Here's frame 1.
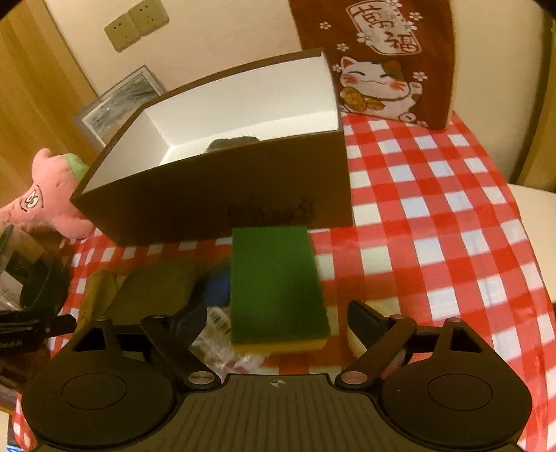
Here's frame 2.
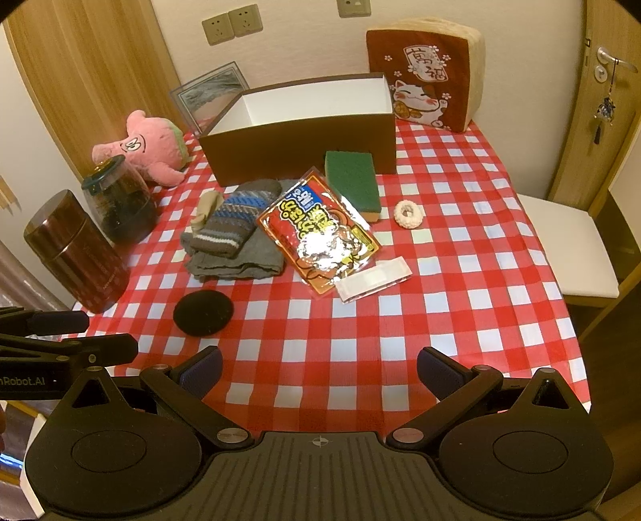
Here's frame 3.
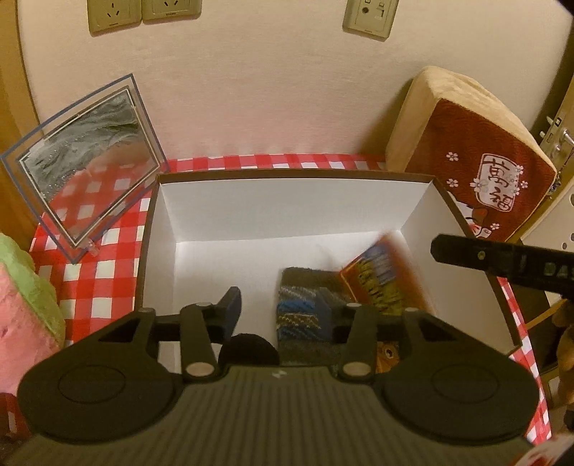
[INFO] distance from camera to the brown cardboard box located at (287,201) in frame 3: 307 mm
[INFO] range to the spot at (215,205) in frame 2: 483 mm
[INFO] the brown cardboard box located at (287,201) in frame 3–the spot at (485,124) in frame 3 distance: 268 mm
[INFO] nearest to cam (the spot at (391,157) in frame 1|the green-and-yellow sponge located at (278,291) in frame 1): the green-and-yellow sponge located at (278,291) in frame 1
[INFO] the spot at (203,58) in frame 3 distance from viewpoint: 329 mm
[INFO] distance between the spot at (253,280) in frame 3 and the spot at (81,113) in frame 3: 310 mm
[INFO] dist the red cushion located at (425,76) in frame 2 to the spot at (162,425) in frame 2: 670 mm
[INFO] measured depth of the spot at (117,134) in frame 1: 348 mm
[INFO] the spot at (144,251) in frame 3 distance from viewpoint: 198 mm
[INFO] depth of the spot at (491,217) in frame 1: 212 mm
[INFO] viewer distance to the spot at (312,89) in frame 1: 362 mm
